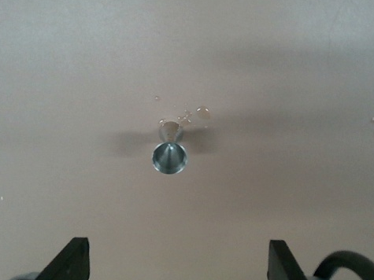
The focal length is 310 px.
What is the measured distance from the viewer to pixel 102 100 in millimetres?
507

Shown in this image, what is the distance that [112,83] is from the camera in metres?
0.50

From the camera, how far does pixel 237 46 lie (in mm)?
484

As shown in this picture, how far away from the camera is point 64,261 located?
0.424ft

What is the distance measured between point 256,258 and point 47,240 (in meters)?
0.41

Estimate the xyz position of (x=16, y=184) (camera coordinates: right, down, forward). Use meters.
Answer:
(-0.304, 0.079, 0.551)

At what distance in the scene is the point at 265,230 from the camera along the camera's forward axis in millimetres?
594

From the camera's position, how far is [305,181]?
0.56 metres

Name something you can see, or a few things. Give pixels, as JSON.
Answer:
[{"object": "metal cup", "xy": [169, 154]}]

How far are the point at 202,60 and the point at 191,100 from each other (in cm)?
6.8

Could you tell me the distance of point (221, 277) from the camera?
627 mm

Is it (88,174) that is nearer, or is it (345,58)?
(345,58)

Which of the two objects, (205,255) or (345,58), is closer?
(345,58)

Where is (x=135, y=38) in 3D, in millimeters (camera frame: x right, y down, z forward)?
(-79, -158, 477)

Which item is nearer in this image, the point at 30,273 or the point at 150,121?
the point at 150,121

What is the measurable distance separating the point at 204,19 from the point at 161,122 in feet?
0.59

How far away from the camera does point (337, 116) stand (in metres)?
0.53

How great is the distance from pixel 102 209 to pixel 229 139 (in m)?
0.27
